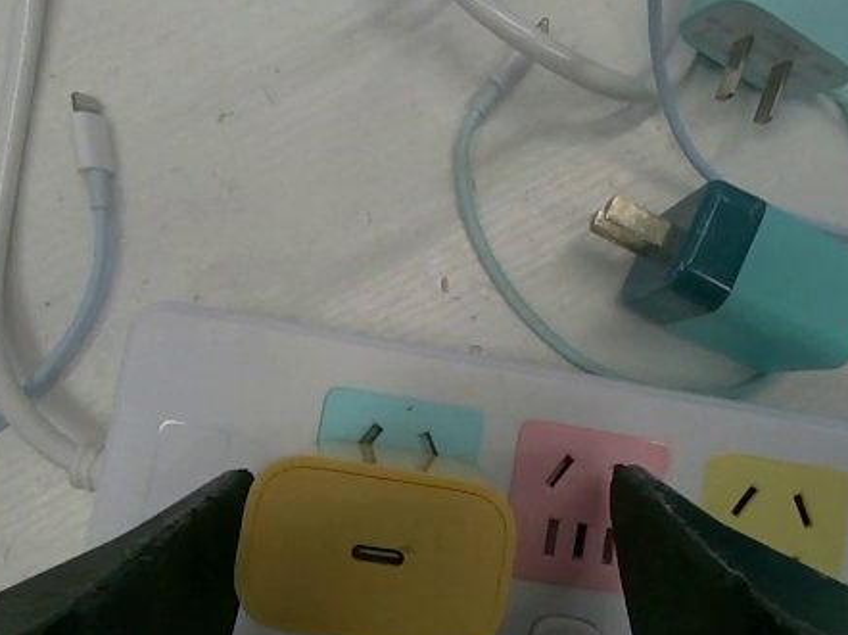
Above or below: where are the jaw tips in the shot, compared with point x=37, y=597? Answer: above
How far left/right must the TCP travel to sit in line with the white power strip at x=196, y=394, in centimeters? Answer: left by 5.0 cm
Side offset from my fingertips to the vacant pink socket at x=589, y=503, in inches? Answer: right by 1.3 in
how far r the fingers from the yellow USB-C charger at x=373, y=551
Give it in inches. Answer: approx. 1.3 in
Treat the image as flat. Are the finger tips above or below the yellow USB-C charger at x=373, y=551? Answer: above
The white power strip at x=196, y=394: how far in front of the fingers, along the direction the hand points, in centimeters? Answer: approx. 1.7 cm
